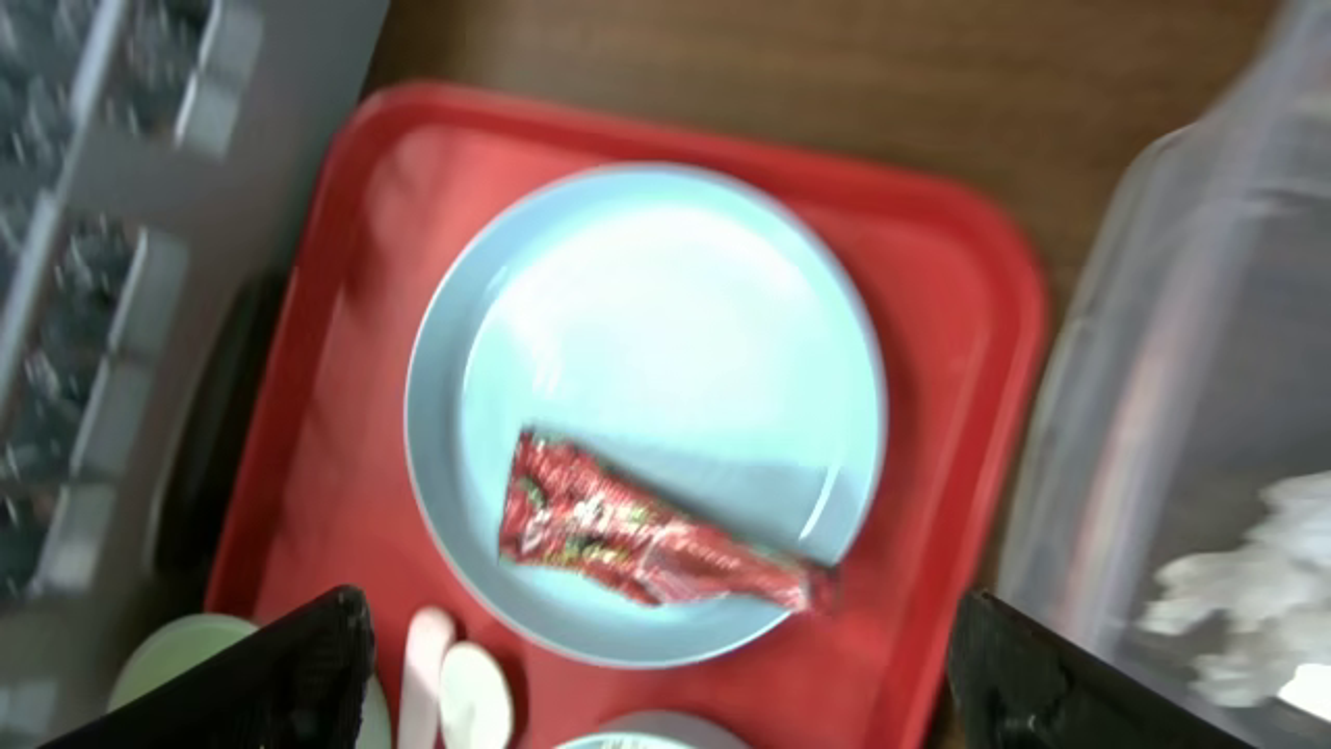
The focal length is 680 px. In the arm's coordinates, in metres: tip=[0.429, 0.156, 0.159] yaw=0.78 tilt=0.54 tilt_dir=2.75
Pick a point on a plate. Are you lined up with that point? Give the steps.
Plate: pixel (645, 323)
Going straight down, the gripper lands at: (756, 496)
Error right in the picture ≈ -0.043 m
Error up in the picture ≈ 0.066 m
Picture right, in the arm's axes = (cos(yaw), sin(yaw)) = (cos(0.78), sin(0.78)) = (0.711, 0.703)
Picture up, in the arm's axes = (-sin(yaw), cos(yaw)) = (-0.703, 0.711)
Move = error right × picture right + error up × picture up = -0.043 × (0.711, 0.703) + 0.066 × (-0.703, 0.711) = (-0.077, 0.017) m
Goal = tip + move = (0.429, 0.156) + (-0.077, 0.017) = (0.352, 0.173) m
Length of the move = √((-0.077)² + 0.017²) = 0.079 m
Lined up (within 0.02 m)? 0.079 ≥ 0.02, so no
